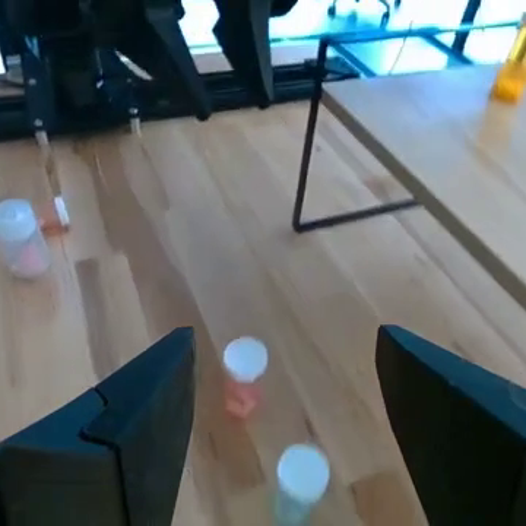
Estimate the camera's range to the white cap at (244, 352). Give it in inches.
11
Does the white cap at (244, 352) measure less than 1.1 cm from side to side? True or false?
false
